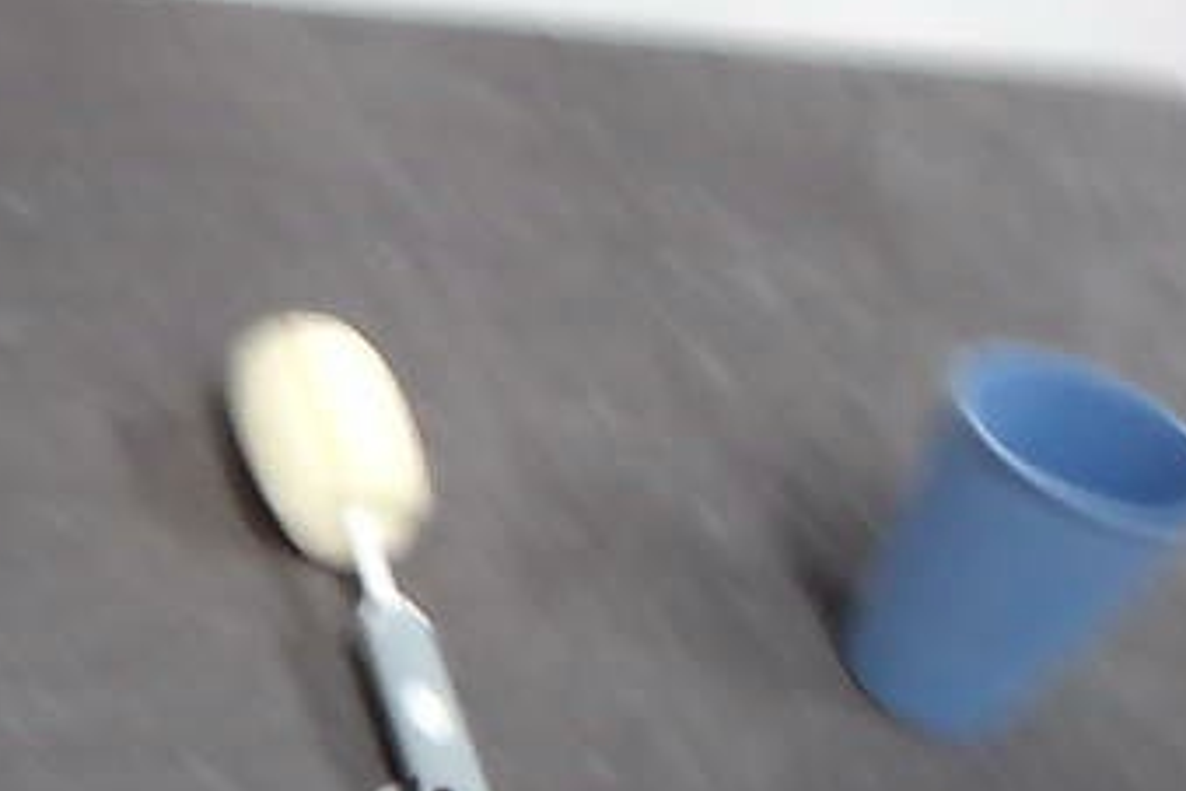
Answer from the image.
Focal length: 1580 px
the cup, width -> roughly 7.2 cm
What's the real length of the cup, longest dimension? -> 12.3 cm, roughly.
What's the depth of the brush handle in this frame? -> Maybe 43.8 cm.
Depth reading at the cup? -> Somewhere near 45.2 cm.
